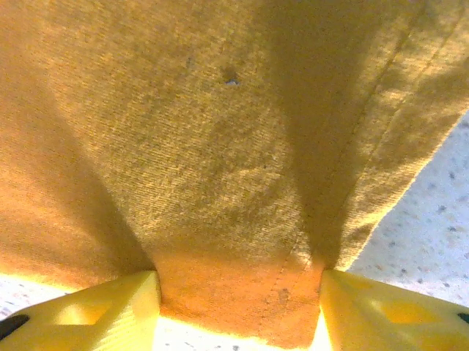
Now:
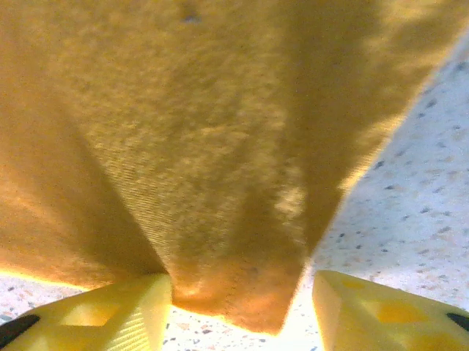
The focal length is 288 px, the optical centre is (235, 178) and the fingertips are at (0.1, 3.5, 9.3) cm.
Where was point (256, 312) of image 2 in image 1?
[290, 329]
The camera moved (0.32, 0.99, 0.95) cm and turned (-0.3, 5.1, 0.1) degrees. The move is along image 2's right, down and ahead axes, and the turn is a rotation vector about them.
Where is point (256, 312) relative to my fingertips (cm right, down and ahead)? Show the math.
In image 1: (290, 329)
Lens distortion: small, but the parallax is too slight for a reliable depth
Depth ≈ 10.3 cm
Right of the camera = (x - centre x) · depth / focal length = (256 - 235) · 10.3 / 288 = 0.8 cm
Down from the camera = (y - centre y) · depth / focal length = (312 - 178) · 10.3 / 288 = 4.8 cm
Offset = (right, down, depth) - fingertips = (0.8, 4.8, 10.3) - (0.1, 3.5, 9.3) = (0.7, 1.3, 1.0) cm
Would the fingertips close on that exact spot? maybe
